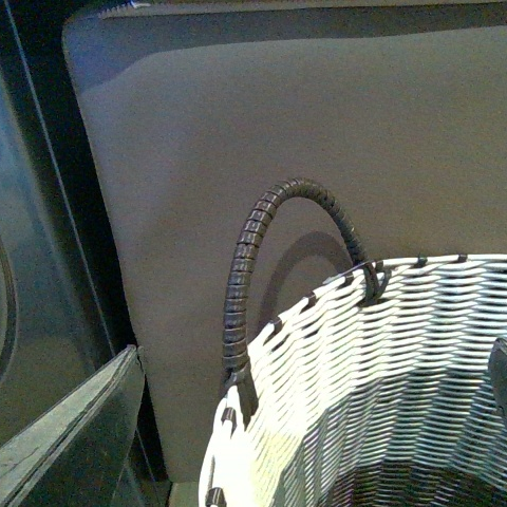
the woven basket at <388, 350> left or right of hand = right
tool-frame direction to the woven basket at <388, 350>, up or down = down
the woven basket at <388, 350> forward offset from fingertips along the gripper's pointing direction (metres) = 0.185
